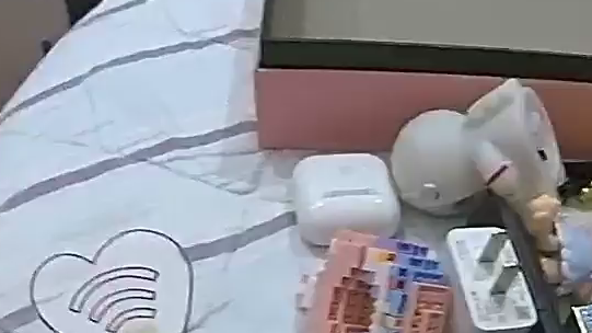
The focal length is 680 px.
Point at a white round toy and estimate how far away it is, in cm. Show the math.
Pixel: (457, 150)
Endpoints: (414, 118), (459, 209)
Size in pixels = √((459 − 414)² + (209 − 118)²) = 102 px
True size ≈ 4.1 cm
Distance from the camera = focal length × true size / size in pixels = 680 × 4.1 / 102 = 27.3 cm
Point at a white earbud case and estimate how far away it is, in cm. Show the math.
Pixel: (345, 194)
Endpoints: (293, 205), (394, 188)
Size in pixels = √((394 − 293)² + (205 − 188)²) = 102 px
True size ≈ 4.1 cm
Distance from the camera = focal length × true size / size in pixels = 680 × 4.1 / 102 = 27.3 cm
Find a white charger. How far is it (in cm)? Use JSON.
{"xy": [490, 309], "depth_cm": 20.0}
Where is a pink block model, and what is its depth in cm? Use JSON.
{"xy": [381, 314], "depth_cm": 20.9}
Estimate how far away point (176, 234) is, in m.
0.276
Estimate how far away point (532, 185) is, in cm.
24.0
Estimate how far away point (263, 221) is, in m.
0.281
